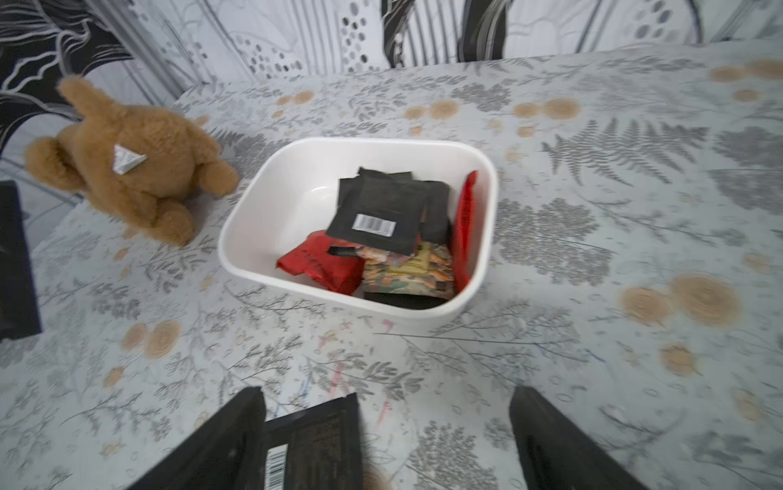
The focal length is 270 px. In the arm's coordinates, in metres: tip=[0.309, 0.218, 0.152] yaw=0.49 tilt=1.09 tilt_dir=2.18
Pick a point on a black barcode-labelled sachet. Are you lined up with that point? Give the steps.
Black barcode-labelled sachet: at (373, 225)
Spot straight below the gripper: (430, 429)
Offset right in the picture ≈ -0.031 m
Offset up in the picture ≈ 0.139 m
Picture right, in the arm's axes = (cos(yaw), sin(yaw)) = (cos(0.49), sin(0.49)) = (0.882, 0.471)
Picture up, in the arm's axes = (-sin(yaw), cos(yaw)) = (-0.471, 0.882)
Move = offset right × picture right + offset up × picture up = -0.031 × (0.882, 0.471) + 0.139 × (-0.471, 0.882) = (-0.093, 0.108) m
Goal = tip + move = (0.309, 0.218) + (-0.093, 0.108) = (0.216, 0.326) m
Distance to move = √((-0.093)² + 0.108²) = 0.143 m
Lined up (within 0.02 m)? 0.143 ≥ 0.02, so no
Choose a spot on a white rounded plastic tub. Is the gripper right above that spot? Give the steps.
White rounded plastic tub: at (286, 206)
Spot straight below the gripper: (430, 429)
Offset right in the picture ≈ -0.152 m
Offset up in the picture ≈ 0.212 m
Picture right, in the arm's axes = (cos(yaw), sin(yaw)) = (cos(0.49), sin(0.49)) = (0.882, 0.471)
Picture up, in the arm's axes = (-sin(yaw), cos(yaw)) = (-0.471, 0.882)
Move = offset right × picture right + offset up × picture up = -0.152 × (0.882, 0.471) + 0.212 × (-0.471, 0.882) = (-0.234, 0.115) m
Goal = tip + move = (0.309, 0.218) + (-0.234, 0.115) = (0.075, 0.333) m
Distance to move = √((-0.234)² + 0.115²) = 0.261 m
Lined up (within 0.02 m)? 0.261 ≥ 0.02, so no
